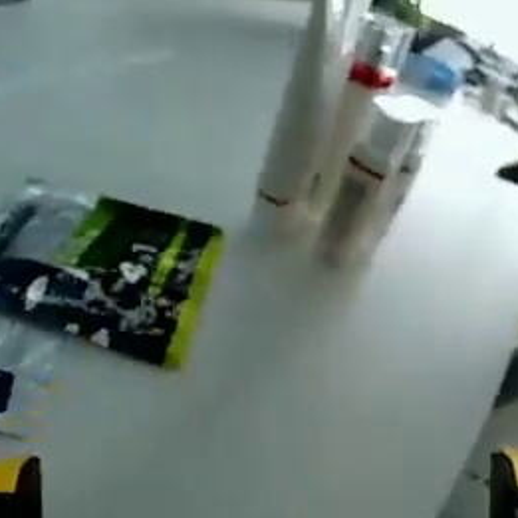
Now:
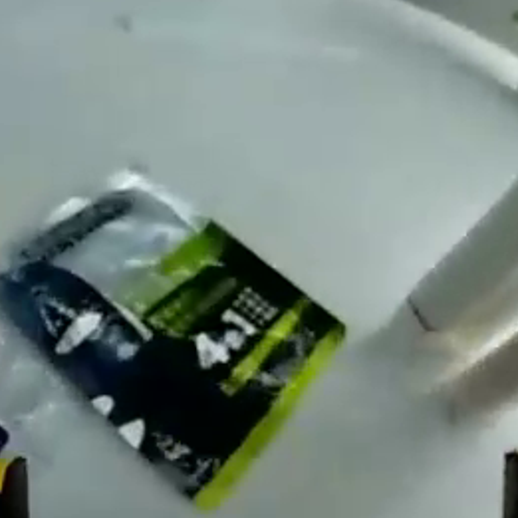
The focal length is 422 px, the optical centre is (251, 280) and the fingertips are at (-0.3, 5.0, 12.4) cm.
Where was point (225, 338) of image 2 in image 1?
[140, 260]
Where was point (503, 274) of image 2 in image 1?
[309, 141]
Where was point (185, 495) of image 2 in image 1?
[155, 364]
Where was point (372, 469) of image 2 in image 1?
[282, 310]
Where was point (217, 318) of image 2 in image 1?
[129, 251]
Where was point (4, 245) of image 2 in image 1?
out of view
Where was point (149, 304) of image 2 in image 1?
[79, 257]
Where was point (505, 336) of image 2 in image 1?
[335, 185]
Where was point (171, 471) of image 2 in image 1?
[139, 351]
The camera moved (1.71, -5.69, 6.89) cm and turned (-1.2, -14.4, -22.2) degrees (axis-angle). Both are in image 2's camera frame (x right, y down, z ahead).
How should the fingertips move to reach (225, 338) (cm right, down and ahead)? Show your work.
In image 1: (140, 260)
Lens distortion: small
Corrected for the turn = (140, 260) rotated by (1.2, 14.4, 22.2) degrees = (263, 233)
Shift in y = 233 - 338 = -105 px
Pixels from centre = 233 - 280 = -47 px
Depth = (focal length · move down - pixels from centre · move ahead) / shift = (422 · (-5.69) - (-47) · 6.89) / (-105) = (-2401.18 - (-323.83)) / (-105) = -2077.35 / (-105) = 19.8 cm
Right of the camera = (x - centre x) · depth / focal length = (225 - 251) · 19.8 / 422 = -1.2 cm
Down from the camera = (y - centre y) · depth / focal length = (338 - 280) · 19.8 / 422 = 2.7 cm
Offset = (right, down, depth) - fingertips = (-1.2, 2.7, 19.8) - (-0.3, 5.0, 12.4) = (-0.9, -2.3, 7.4) cm
Would closing now pinch that exact spot? no
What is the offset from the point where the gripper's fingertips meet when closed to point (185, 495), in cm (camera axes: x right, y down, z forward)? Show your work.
In image 1: (155, 364)
Lens distortion: too large to triangulate
Estimated depth ≈ 15.0 cm
Right of the camera ≈ -2.6 cm
Down from the camera ≈ 8.5 cm
Offset = (right, down, depth) - fingertips = (-2.6, 8.5, 15.0) - (-0.3, 5.0, 12.4) = (-2.3, 3.5, 2.6) cm
Would closing now pinch that exact spot? no
